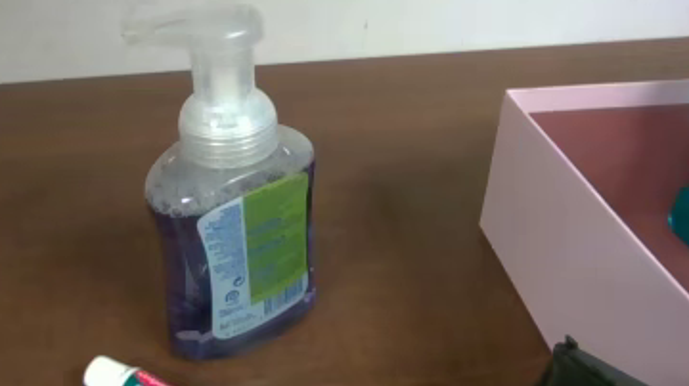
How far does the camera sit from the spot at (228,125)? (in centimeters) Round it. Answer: 24 centimeters
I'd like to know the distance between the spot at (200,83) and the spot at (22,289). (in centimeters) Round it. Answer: 19 centimeters
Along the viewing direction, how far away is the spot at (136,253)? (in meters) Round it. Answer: 0.37 meters
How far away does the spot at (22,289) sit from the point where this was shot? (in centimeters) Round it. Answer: 34 centimeters
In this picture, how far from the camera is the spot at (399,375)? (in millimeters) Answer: 305 millimeters
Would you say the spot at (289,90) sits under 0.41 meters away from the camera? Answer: no
